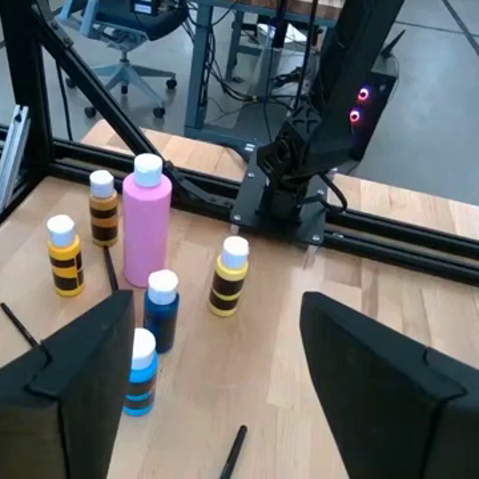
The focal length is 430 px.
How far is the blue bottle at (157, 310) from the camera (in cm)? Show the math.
Real size: about 3.1 cm
Endpoints: (144, 309), (177, 313)
Apparent size = sqrt((177 - 144)^2 + (313 - 309)^2) = 33 px
Distance from the camera = focal length * real size / apparent size = 430 * 3.1 / 33 = 40.4 cm
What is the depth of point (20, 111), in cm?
58.7
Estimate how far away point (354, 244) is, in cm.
57.9
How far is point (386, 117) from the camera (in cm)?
274.7
